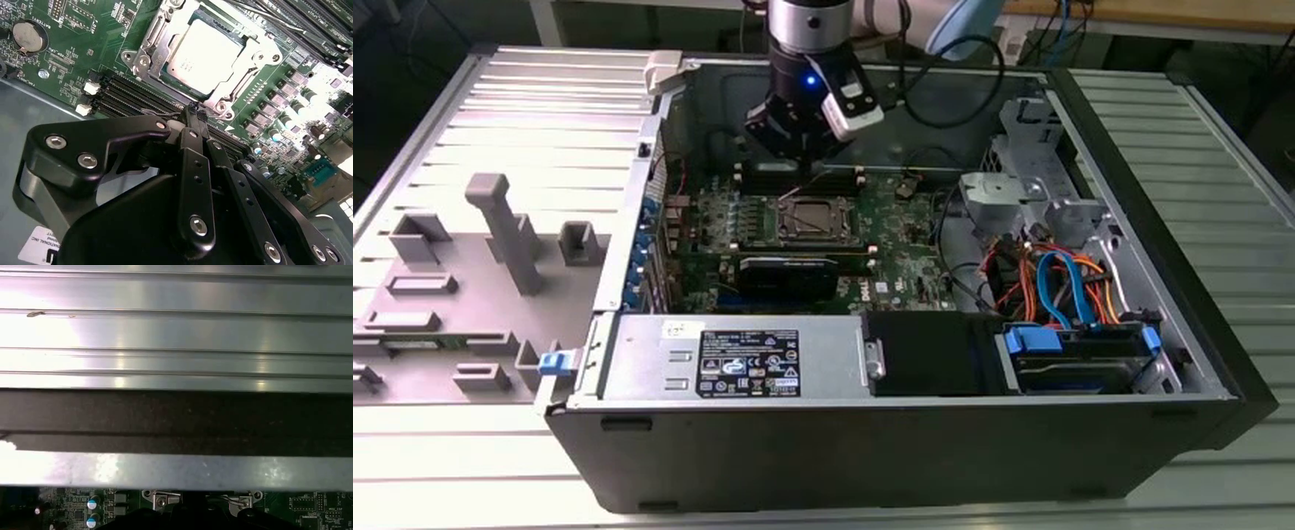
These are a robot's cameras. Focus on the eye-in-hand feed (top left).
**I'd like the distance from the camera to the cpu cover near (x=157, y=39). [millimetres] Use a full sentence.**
The cpu cover near (x=157, y=39) has a depth from the camera of 149 mm.

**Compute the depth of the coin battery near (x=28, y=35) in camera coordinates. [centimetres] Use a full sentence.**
The coin battery near (x=28, y=35) is at a depth of 15.1 cm.

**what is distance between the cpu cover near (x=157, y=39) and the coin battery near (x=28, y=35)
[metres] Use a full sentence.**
The cpu cover near (x=157, y=39) and the coin battery near (x=28, y=35) sit about 0.091 m from each other.

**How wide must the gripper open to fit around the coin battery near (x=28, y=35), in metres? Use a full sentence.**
The coin battery near (x=28, y=35) measures 0.024 m across.

